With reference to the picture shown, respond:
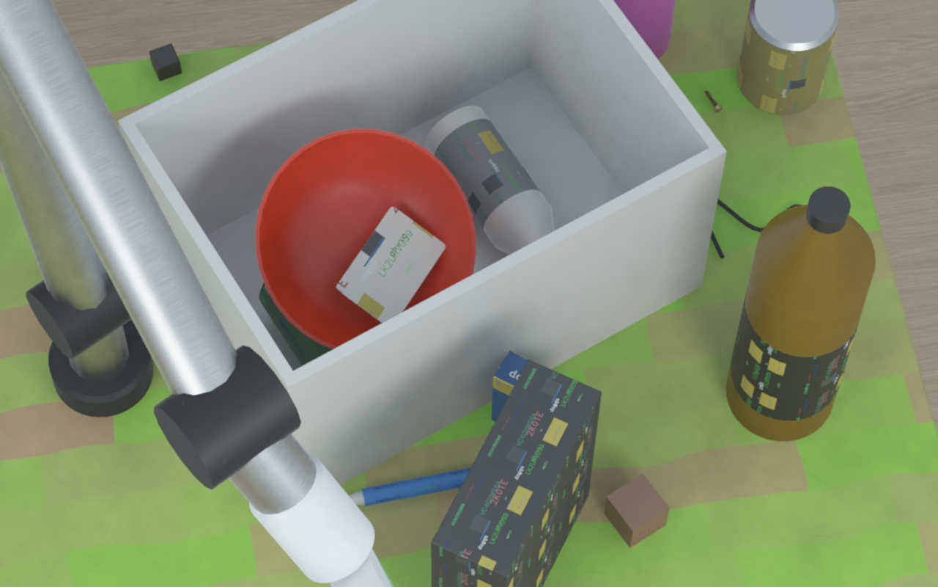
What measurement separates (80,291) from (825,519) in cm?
61.1

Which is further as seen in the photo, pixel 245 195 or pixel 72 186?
pixel 245 195

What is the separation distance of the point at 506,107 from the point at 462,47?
97 mm

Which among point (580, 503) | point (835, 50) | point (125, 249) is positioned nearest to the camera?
point (125, 249)

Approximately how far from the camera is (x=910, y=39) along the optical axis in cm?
340.8

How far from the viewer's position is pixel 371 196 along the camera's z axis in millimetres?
2169

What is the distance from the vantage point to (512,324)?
209.8cm

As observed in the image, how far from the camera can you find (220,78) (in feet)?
6.83

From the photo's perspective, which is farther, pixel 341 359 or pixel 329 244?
pixel 329 244

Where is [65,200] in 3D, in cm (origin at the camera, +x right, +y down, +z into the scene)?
(-29.0, -6.7, 196.0)

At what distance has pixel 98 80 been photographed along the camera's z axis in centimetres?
233.7

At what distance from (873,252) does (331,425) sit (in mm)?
425

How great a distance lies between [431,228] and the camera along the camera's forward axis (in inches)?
85.34

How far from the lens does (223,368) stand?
5.473 ft

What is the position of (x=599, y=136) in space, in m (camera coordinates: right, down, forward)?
(0.109, -0.131, 2.270)

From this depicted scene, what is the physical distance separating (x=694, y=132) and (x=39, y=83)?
0.60 metres

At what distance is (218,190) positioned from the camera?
2.22 metres
